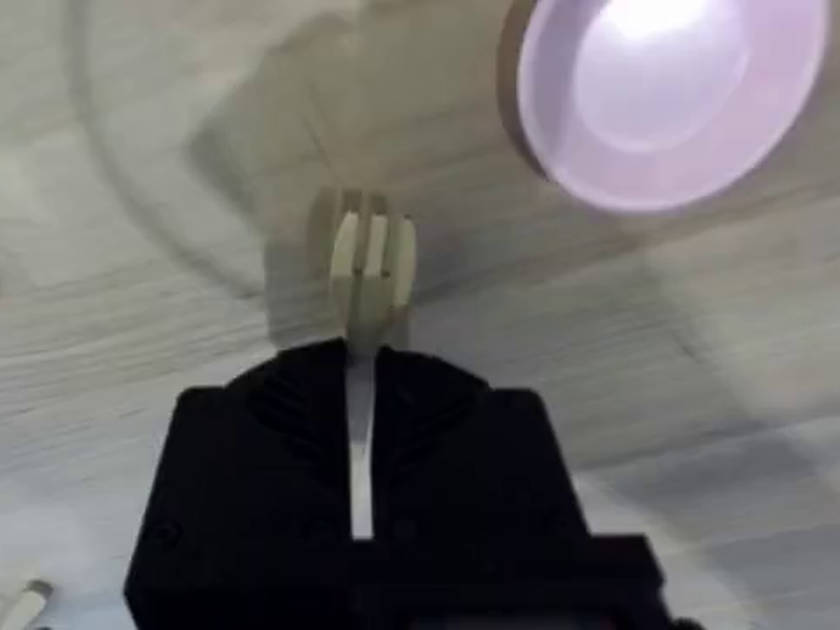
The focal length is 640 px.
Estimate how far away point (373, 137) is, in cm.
19.3
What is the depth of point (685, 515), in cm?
26.3
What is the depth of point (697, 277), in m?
0.213
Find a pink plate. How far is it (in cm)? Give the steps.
Position in the image: (667, 91)
Edges: (517, 105), (804, 105)
Apparent size = 804 - 517 = 287 px
True size ≈ 7.9 cm
Distance = focal length * true size / apparent size = 640 * 7.9 / 287 = 17.6 cm
